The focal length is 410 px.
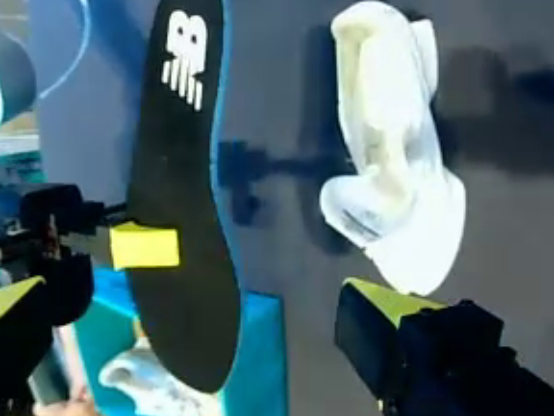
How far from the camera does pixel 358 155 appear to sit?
0.344 m

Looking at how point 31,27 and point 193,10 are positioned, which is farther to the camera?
point 31,27

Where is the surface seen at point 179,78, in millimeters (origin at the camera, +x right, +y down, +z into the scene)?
(-54, -72, 215)

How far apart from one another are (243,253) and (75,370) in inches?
42.68

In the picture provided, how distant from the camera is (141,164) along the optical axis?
23.5 cm

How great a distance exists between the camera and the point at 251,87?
507 mm

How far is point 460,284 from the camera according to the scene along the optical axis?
42.4 centimetres

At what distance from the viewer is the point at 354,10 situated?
0.987 ft

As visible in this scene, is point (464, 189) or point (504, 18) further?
point (464, 189)

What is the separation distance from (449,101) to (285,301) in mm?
335

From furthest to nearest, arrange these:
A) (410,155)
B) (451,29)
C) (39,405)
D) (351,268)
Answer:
(39,405), (351,268), (451,29), (410,155)

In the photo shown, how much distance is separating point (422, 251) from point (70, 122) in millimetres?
725

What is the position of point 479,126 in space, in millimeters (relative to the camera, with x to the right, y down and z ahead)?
(209, -72, 373)

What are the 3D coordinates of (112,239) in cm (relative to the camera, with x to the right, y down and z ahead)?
(-9.6, 2.1, 22.7)

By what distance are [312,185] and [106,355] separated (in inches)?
21.48

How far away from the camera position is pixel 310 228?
1.683 feet

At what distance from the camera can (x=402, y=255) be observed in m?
0.383

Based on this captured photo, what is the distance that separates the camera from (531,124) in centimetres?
34.3

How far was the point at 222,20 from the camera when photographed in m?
0.197

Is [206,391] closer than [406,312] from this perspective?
No

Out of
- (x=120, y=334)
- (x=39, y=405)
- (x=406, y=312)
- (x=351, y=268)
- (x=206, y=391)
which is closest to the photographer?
(x=406, y=312)

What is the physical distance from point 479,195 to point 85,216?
14.58 inches
